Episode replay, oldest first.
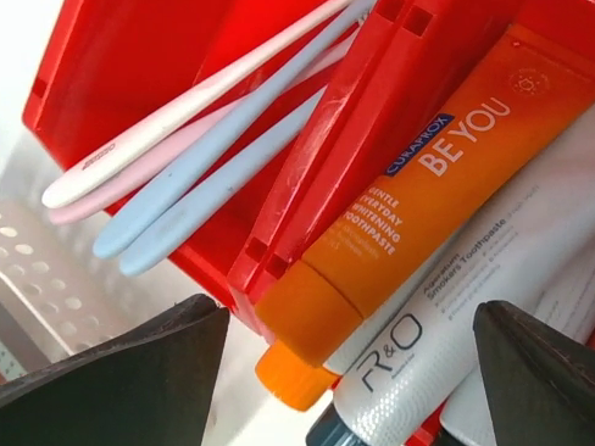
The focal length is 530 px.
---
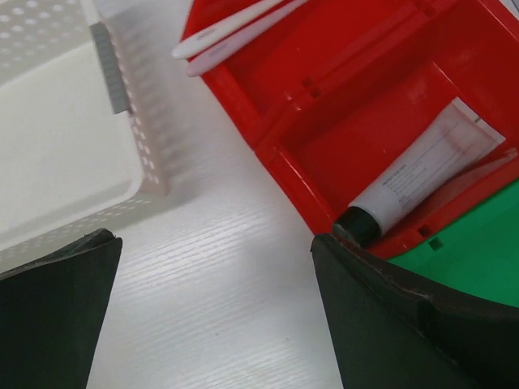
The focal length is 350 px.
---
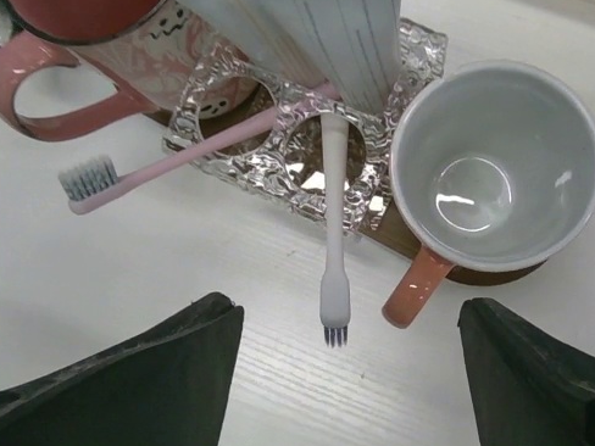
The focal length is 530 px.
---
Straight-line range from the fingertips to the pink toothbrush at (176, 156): 12.1cm.
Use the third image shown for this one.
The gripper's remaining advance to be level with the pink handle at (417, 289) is 4.7cm.
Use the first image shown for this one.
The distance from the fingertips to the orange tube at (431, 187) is 5.0cm.
